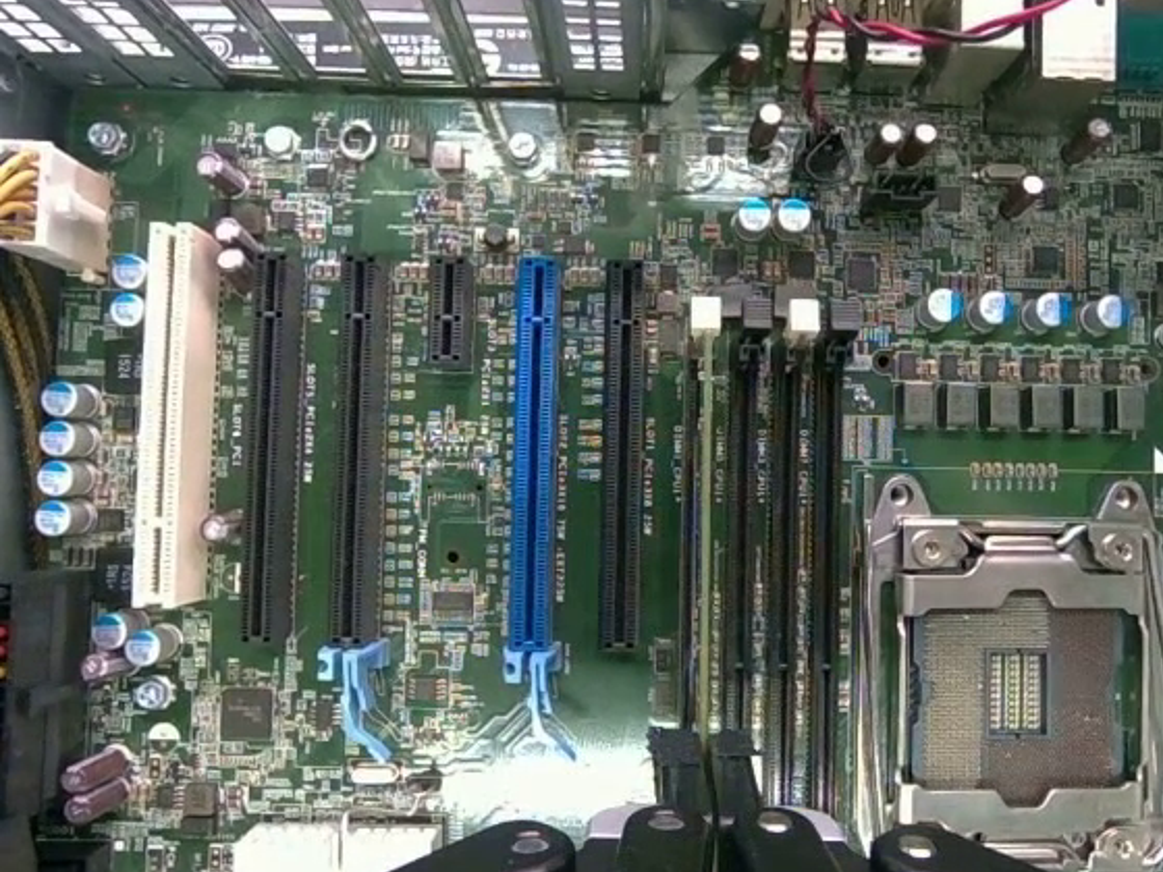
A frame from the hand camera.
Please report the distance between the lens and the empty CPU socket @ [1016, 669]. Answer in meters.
Around 0.195 meters.
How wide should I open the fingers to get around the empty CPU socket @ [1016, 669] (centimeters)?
Around 4.6 centimeters.
